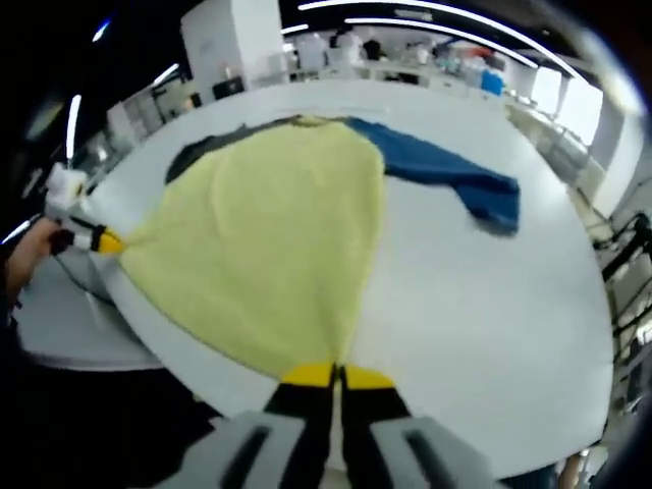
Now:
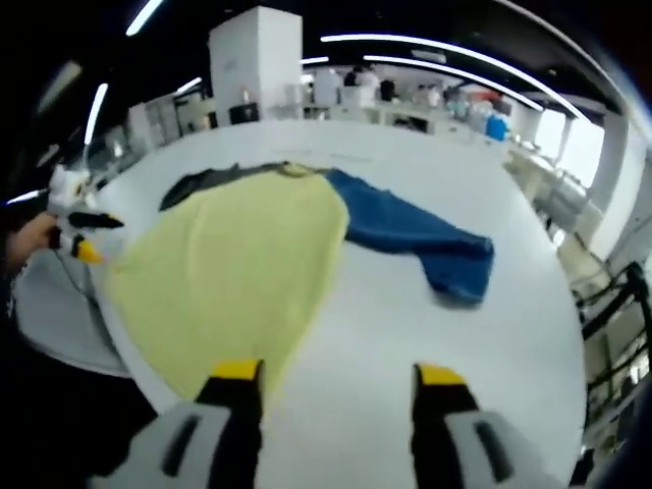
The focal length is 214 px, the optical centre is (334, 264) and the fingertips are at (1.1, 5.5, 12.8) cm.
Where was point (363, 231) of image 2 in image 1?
[398, 166]
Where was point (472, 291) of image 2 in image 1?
[510, 219]
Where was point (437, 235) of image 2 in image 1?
[467, 170]
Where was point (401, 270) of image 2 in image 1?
[441, 200]
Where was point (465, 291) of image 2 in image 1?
[504, 218]
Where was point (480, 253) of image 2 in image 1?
[508, 188]
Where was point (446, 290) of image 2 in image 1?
[487, 217]
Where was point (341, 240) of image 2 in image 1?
[382, 176]
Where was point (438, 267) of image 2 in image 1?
[474, 197]
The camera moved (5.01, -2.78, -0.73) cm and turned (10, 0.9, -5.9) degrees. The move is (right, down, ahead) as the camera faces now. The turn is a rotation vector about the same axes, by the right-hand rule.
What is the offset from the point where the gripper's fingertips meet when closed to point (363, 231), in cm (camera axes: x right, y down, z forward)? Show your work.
Match in image 1: (398, 166)
Lens distortion: too large to triangulate
Depth: about 25.5 cm
Right of the camera = (x - centre x) * depth / focal length = (363 - 334) * 25.5 / 214 = 3.5 cm
Down from the camera = (y - centre y) * depth / focal length = (231 - 264) * 25.5 / 214 = -3.9 cm
From the fingertips = (right, down, depth) - fingertips = (3.5, -3.9, 25.5) - (1.1, 5.5, 12.8) = (2.4, -9.4, 12.7) cm
Between the fingers? no
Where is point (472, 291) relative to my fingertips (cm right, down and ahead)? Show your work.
Match in image 1: (510, 219)
Lens distortion: too large to triangulate
Depth: about 19.1 cm
Right of the camera: about 14.6 cm
Down from the camera: about 2.9 cm
From the fingertips = (right, down, depth) - fingertips = (14.6, 2.9, 19.1) - (1.1, 5.5, 12.8) = (13.5, -2.6, 6.3) cm
Between the fingers? no
